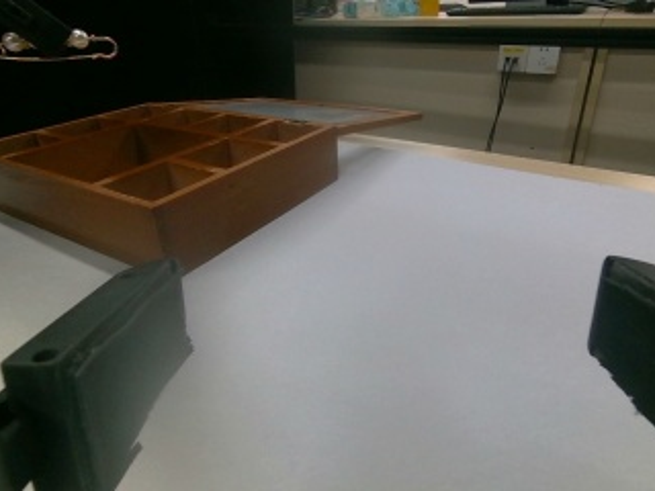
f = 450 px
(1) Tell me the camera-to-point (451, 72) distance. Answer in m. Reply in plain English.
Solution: Close to 1.45 m.
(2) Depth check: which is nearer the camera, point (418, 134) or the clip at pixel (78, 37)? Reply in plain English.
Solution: The clip at pixel (78, 37) is in front.
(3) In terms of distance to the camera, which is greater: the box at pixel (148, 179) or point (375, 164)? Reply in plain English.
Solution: I'd go with point (375, 164).
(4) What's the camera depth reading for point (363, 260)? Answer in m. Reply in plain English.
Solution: Approximately 0.28 m.
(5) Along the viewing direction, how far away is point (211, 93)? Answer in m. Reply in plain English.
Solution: Close to 1.18 m.
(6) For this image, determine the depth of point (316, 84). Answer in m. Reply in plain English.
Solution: Roughly 1.79 m from the viewpoint.
